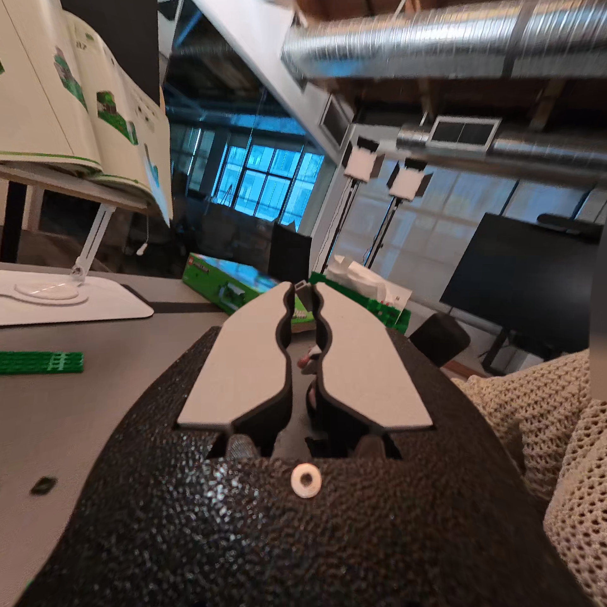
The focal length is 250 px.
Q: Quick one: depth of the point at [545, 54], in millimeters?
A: That's 1750 mm.
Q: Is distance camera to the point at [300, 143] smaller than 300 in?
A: Yes.
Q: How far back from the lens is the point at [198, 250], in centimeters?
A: Somewhere near 357.3 cm.
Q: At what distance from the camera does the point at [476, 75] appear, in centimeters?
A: Close to 211.8 cm.
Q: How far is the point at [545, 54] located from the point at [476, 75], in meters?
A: 0.468 m or so.
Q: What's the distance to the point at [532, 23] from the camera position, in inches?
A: The depth is 66.2 in.
